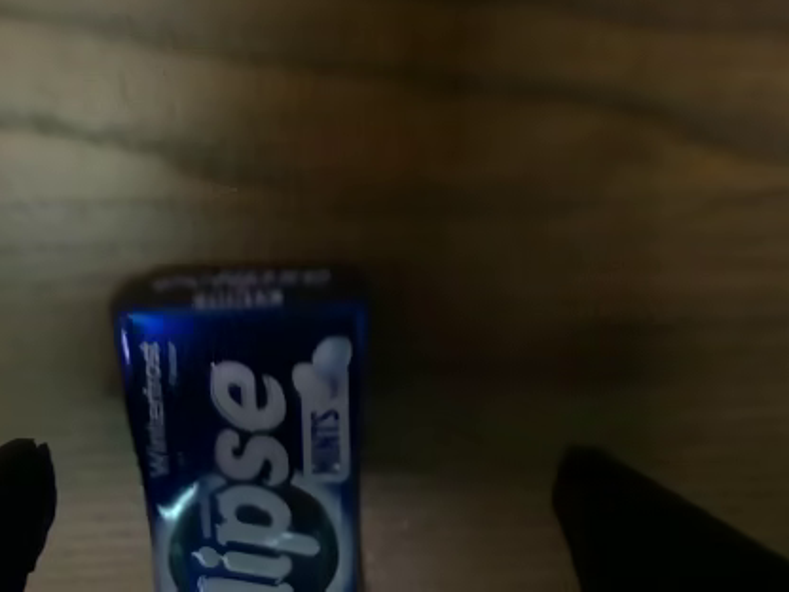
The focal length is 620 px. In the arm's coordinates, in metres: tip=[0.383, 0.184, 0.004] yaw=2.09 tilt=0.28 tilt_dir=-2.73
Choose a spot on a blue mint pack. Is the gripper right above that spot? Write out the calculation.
Blue mint pack: pixel (247, 422)
Going straight down, the gripper lands at: (313, 447)
Gap right in the picture ≈ -0.009 m
Gap up in the picture ≈ 0.009 m
Picture right, in the arm's axes = (cos(yaw), sin(yaw)) = (cos(2.09), sin(2.09)) = (-0.496, 0.868)
Picture up, in the arm's axes = (-sin(yaw), cos(yaw)) = (-0.868, -0.496)
Move = gap right × picture right + gap up × picture up = -0.009 × (-0.496, 0.868) + 0.009 × (-0.868, -0.496) = (-0.003, -0.012) m
Target = tip + move = (0.383, 0.184) + (-0.003, -0.012) = (0.380, 0.172) m
Length of the move = √((-0.003)² + (-0.012)²) = 0.012 m
Lined up (within 0.02 m)? 0.012 < 0.02, so yes
